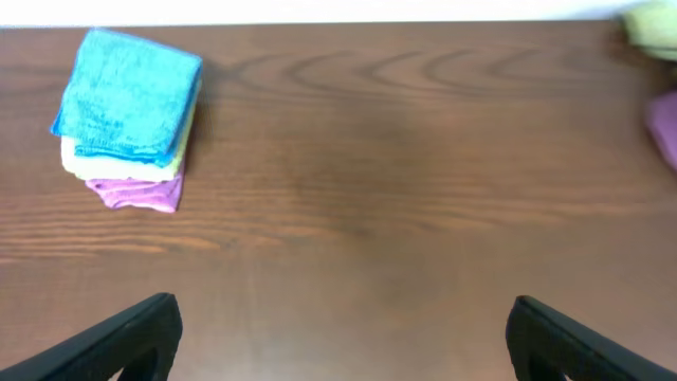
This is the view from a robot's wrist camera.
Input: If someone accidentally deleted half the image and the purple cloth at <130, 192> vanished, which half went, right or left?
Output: left
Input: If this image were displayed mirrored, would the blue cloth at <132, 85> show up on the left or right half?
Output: right
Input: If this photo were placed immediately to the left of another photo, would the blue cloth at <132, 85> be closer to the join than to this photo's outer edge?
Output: no
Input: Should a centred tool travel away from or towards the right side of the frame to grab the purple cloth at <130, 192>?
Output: away from
